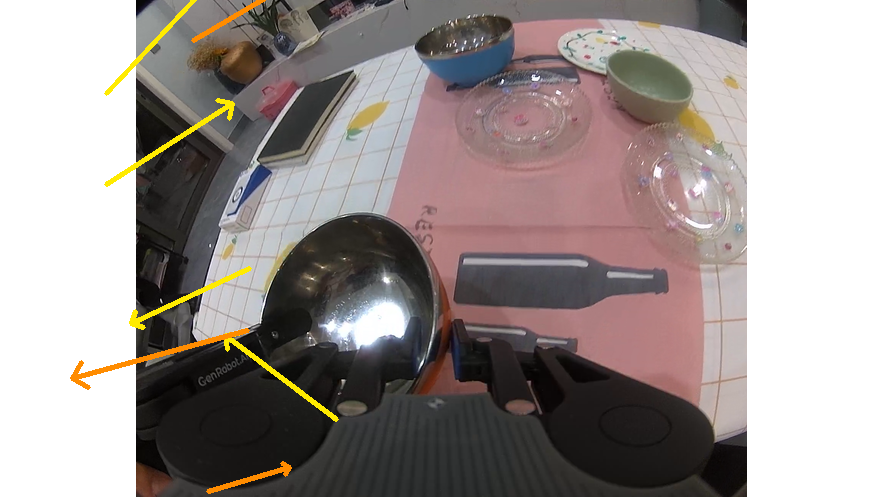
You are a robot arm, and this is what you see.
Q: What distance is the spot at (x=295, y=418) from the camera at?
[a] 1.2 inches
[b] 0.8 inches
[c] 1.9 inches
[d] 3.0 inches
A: c
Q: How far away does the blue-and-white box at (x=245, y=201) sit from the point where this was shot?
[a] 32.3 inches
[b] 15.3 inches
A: b
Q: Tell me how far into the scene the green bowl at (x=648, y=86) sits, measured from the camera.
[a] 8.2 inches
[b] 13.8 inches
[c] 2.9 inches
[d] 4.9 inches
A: a
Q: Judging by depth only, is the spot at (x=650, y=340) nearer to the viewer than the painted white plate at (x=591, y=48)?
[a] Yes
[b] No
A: a
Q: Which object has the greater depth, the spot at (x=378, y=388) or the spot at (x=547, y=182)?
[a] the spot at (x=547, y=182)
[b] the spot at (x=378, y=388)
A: a
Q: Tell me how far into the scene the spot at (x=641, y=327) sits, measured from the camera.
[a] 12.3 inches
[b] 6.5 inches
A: b
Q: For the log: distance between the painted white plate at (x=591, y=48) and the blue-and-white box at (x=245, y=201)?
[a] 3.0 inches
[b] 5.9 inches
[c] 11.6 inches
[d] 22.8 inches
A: d
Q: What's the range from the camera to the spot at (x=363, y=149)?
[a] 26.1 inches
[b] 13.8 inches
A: b
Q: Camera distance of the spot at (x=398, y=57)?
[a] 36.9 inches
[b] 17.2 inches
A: b
